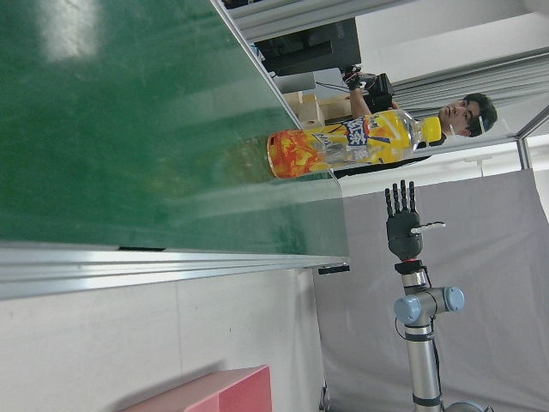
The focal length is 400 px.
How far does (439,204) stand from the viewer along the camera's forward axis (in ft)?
5.49

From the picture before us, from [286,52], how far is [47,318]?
1047mm

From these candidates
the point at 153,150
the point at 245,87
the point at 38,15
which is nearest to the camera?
the point at 38,15

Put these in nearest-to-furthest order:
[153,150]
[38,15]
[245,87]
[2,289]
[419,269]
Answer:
[2,289]
[38,15]
[153,150]
[245,87]
[419,269]

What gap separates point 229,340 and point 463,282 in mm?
1162

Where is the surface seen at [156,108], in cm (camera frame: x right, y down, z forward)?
(-7.6, -6.2, 25.2)

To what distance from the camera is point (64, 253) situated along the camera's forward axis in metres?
0.17

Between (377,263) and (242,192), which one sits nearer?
(242,192)

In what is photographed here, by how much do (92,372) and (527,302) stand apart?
1.59 meters

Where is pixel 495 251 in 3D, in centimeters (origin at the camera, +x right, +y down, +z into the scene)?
(87.4, 18.3, 157.5)

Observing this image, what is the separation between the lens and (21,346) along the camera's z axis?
1.213ft

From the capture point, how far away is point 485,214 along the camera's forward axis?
1.60m

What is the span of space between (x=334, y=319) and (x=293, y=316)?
1.430 feet

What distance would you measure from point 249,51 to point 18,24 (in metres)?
0.36

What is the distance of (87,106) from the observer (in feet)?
0.62

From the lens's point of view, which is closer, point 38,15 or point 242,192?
point 38,15

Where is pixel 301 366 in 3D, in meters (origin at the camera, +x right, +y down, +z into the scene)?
(0.087, 0.548, 1.355)

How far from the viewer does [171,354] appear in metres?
0.61

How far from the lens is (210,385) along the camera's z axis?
58.1cm

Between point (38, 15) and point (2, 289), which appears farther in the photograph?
point (38, 15)

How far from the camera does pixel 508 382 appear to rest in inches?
59.00

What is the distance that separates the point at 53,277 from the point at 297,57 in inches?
45.98

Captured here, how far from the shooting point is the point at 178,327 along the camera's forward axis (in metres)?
0.64
